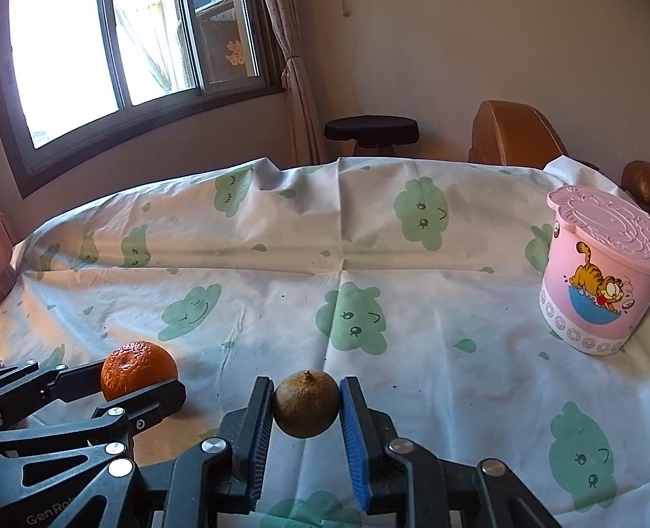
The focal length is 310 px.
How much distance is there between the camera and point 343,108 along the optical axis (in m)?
2.22

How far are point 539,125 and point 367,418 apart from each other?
1259 millimetres

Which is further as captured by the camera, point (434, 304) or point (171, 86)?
point (171, 86)

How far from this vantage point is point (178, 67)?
1.35 meters

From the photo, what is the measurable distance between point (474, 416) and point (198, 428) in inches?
5.65

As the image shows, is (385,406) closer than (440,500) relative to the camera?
No

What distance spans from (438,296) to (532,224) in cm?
11.9

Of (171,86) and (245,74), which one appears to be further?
(245,74)

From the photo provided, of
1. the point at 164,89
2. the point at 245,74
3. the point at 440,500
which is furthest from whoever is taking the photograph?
the point at 245,74

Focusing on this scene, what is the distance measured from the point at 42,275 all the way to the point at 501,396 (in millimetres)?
508

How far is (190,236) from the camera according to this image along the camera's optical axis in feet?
0.91

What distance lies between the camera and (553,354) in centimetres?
15.3

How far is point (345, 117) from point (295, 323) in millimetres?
2385

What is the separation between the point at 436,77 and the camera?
1.79 metres

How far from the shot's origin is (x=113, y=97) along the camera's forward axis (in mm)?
1057

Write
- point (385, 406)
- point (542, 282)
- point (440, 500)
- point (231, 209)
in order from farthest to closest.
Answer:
point (231, 209) → point (542, 282) → point (385, 406) → point (440, 500)

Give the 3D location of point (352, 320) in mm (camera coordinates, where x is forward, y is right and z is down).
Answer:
(193, 17, 35)

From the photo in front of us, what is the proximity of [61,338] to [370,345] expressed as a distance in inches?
10.42

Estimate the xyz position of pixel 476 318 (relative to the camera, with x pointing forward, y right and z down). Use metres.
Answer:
(0.185, 0.100, 0.033)

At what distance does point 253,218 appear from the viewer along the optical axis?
0.26 metres

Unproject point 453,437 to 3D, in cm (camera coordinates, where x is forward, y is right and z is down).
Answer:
(12.1, 6.2, 7.9)

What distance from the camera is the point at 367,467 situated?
0.07 meters

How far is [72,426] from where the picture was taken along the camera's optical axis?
2.98 inches
